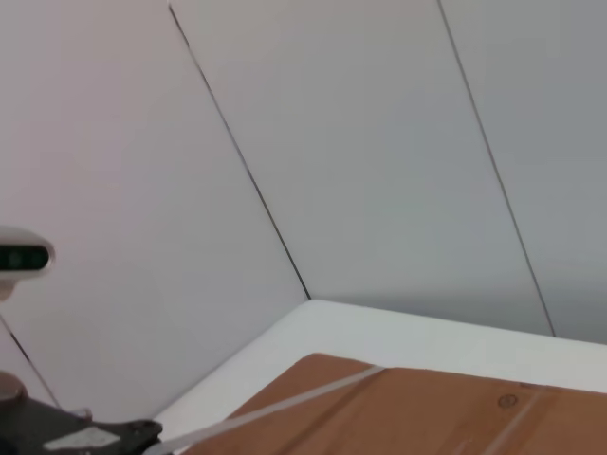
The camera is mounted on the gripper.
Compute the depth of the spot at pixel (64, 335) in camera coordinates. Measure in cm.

The spot at pixel (64, 335) sits about 85.2 centimeters away.

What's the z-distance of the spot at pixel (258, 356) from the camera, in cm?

Estimated at 92.7 centimeters.

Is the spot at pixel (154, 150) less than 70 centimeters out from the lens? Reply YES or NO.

NO

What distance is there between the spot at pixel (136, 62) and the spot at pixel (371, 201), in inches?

The distance is about 16.5 inches.

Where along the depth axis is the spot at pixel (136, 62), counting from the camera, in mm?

That's 882 millimeters.

